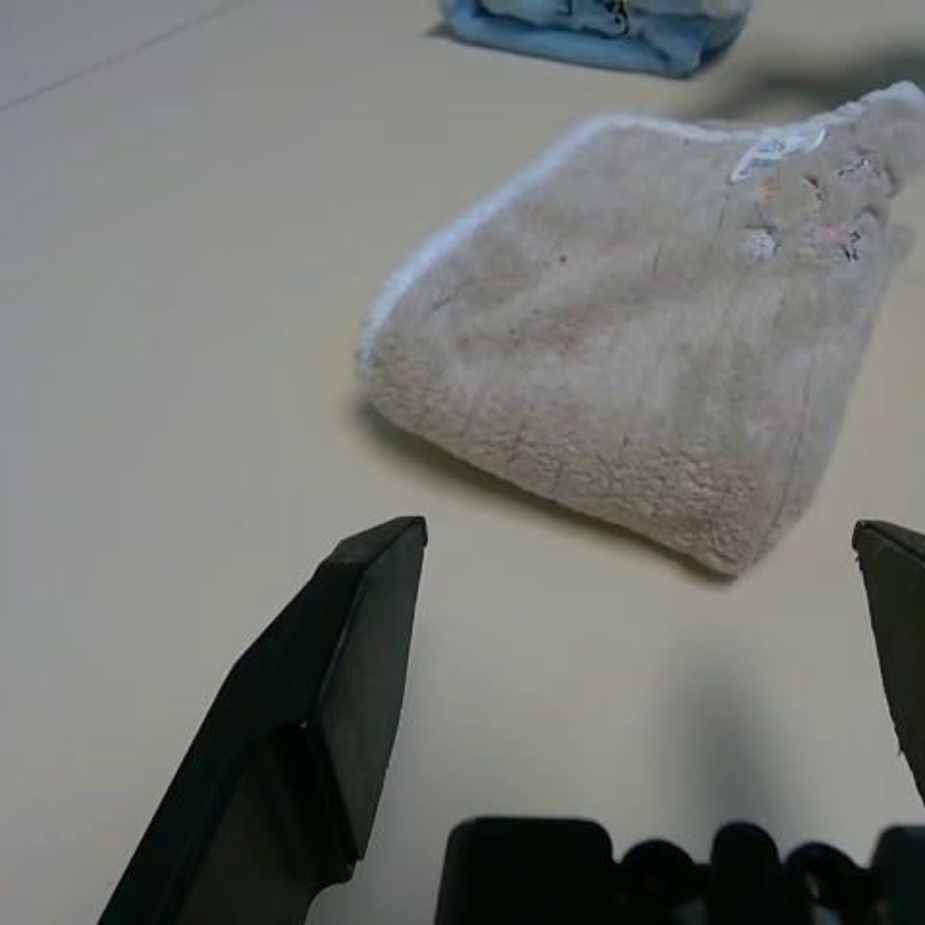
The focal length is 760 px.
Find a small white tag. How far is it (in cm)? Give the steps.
Position in the image: (792, 139)
Opposite edges: (736, 166), (822, 127)
Size in the image = √((822 - 736)² + (166 - 127)²) = 94 px
Actual size ≈ 3.0 cm
Distance = focal length · actual size / size in the image = 760 · 3.0 / 94 = 24.3 cm
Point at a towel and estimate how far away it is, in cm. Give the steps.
Position in the image: (631, 336)
Opposite edges: (497, 193), (864, 349)
Size in the image = √((864 - 497)² + (349 - 193)²) = 399 px
Actual size ≈ 11.7 cm
Distance = focal length · actual size / size in the image = 760 · 11.7 / 399 = 22.3 cm
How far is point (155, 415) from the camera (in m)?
0.239
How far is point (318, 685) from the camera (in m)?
0.078
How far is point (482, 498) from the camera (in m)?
0.218
